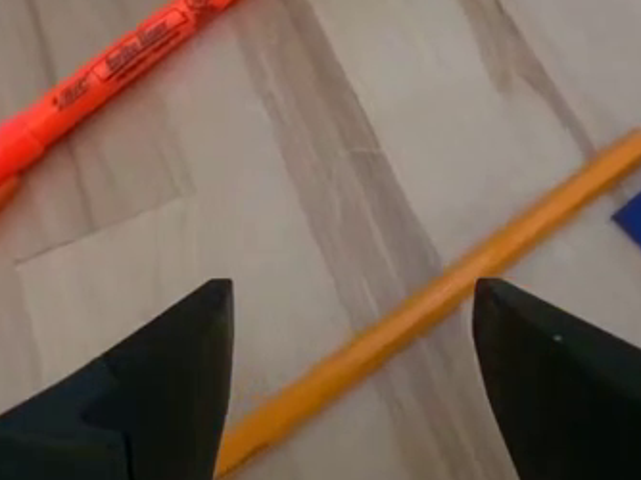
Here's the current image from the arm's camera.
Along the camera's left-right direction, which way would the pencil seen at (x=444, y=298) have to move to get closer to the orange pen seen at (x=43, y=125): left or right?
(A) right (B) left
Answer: (B) left
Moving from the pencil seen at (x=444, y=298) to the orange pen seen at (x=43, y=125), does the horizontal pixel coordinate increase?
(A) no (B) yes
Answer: (A) no
